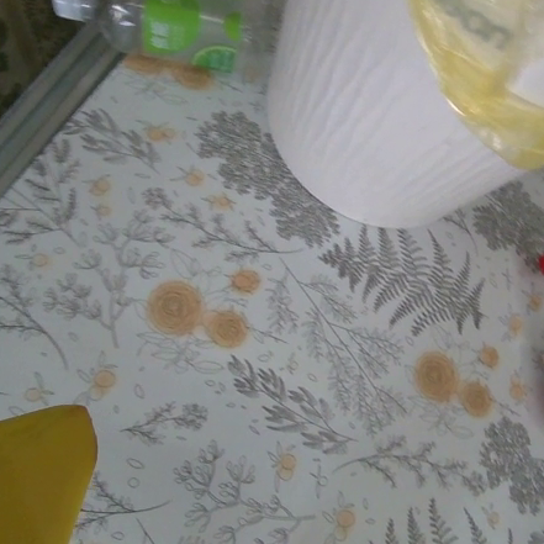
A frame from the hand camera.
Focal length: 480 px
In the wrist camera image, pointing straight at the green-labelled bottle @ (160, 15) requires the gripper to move up.
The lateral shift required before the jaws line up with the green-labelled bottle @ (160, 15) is 0.125 m to the left.
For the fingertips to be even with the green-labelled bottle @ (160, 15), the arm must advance 0.328 m.
